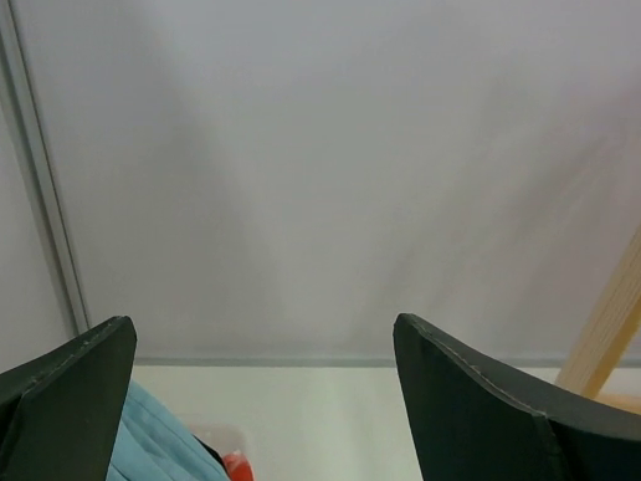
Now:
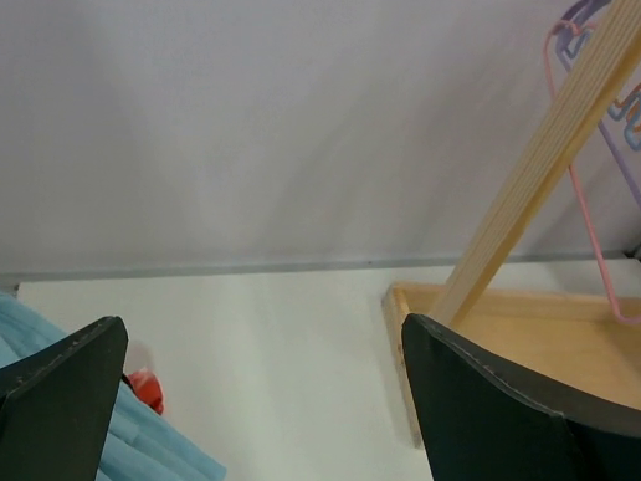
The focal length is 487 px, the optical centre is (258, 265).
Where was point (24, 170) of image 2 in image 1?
[143, 264]
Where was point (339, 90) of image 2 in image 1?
[432, 189]
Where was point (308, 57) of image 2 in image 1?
[400, 161]
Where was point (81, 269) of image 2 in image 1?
[185, 354]
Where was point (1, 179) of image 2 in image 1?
[124, 271]
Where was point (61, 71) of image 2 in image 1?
[181, 180]
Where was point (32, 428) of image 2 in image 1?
on the gripper
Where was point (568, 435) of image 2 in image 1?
on the gripper
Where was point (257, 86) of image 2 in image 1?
[352, 188]
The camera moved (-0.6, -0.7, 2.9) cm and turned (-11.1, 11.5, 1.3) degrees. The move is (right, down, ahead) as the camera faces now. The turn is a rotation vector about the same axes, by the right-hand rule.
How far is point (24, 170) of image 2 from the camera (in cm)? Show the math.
Same point in image 1: (143, 264)
Lens distortion: small
With the camera's turn undone = (143, 264) rotated by (11.1, -11.5, -1.3) degrees = (28, 169)
Disparity in x = 28 − 24 = 4 px, too small to triangulate
Estimated depth ≈ 60.0 cm
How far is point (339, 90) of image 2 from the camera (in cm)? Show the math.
Same point in image 1: (432, 189)
Lens distortion: small
With the camera's turn undone = (432, 189) rotated by (11.1, -11.5, -1.3) degrees = (331, 91)
Disparity in x = 331 − 339 = -8 px, too small to triangulate
Estimated depth ≈ 59.8 cm
